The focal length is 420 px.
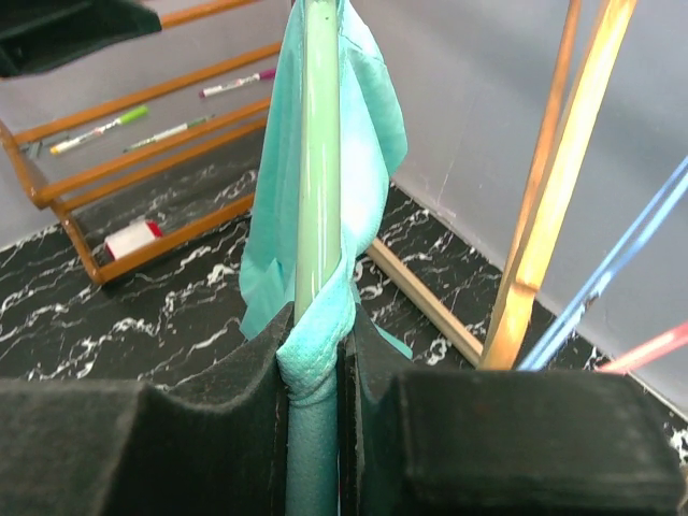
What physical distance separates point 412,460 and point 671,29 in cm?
50.9

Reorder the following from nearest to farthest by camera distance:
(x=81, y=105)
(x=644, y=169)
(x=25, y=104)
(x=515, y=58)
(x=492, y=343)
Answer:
1. (x=492, y=343)
2. (x=644, y=169)
3. (x=515, y=58)
4. (x=25, y=104)
5. (x=81, y=105)

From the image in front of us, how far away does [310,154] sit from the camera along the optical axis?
12.0 cm

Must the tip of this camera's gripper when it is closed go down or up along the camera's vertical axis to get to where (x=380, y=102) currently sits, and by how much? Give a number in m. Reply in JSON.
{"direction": "up", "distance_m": 0.085}

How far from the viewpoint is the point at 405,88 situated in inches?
26.14

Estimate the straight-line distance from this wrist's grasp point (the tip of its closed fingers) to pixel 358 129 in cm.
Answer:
6.7

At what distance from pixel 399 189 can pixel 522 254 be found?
23.30 inches

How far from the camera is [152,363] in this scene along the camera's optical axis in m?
0.570

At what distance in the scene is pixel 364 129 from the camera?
0.519 ft

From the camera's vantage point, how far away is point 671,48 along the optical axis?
1.275 ft

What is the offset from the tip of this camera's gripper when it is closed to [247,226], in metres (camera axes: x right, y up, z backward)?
(-0.154, 0.077, -0.560)

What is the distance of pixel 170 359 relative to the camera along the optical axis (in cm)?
57.4

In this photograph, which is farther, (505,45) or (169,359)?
(169,359)

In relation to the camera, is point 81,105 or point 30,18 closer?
point 30,18

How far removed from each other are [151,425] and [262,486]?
4.4 centimetres

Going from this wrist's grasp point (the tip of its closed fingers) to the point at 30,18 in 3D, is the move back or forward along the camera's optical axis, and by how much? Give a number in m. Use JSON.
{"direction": "forward", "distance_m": 0.058}

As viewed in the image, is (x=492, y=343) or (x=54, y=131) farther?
(x=54, y=131)

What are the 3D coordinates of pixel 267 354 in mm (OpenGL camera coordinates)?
(-17, -21, -94)

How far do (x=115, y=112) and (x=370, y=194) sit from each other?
61.0 centimetres

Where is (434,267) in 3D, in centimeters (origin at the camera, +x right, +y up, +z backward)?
(14.2, -0.8, -67.0)

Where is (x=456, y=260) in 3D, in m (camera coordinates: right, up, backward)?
(0.179, 0.002, -0.679)

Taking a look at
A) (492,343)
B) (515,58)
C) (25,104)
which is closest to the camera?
(492,343)

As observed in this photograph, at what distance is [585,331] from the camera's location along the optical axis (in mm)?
608

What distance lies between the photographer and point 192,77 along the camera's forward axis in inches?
26.10

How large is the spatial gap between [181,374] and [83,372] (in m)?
0.132

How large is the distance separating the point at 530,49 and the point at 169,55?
515 millimetres

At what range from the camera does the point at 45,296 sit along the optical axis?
0.625 metres
